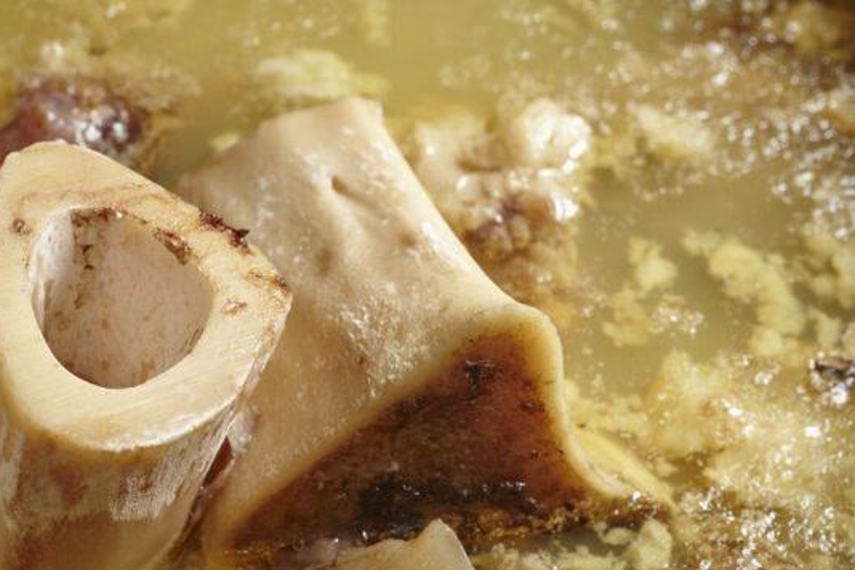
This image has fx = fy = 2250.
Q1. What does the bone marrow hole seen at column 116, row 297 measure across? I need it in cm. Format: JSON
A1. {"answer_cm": 2.8}

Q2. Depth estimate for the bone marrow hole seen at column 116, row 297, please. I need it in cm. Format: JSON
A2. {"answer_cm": 33.8}

